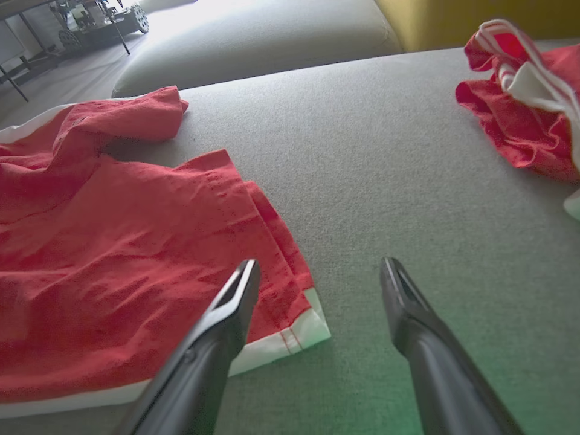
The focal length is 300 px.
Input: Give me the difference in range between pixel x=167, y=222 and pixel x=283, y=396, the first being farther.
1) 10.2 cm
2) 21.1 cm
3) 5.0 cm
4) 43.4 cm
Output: 3)
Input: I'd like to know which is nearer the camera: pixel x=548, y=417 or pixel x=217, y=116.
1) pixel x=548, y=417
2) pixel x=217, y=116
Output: 1)
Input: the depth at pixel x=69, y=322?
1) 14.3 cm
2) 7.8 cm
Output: 1)
